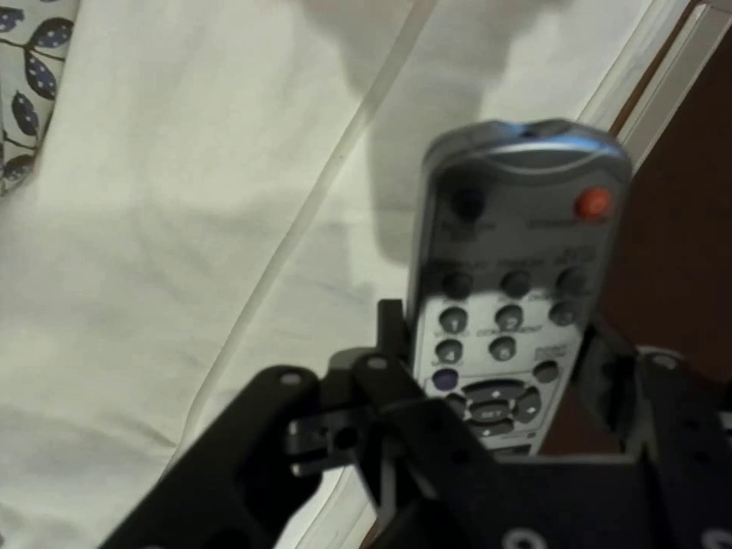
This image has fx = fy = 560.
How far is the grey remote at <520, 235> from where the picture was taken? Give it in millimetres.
130 mm

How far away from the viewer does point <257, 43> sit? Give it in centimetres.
24.6 cm

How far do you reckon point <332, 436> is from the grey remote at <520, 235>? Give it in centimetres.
6.2 cm

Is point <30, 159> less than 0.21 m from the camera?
No

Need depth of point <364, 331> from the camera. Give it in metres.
0.315 m

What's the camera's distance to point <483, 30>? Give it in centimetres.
23.5 cm

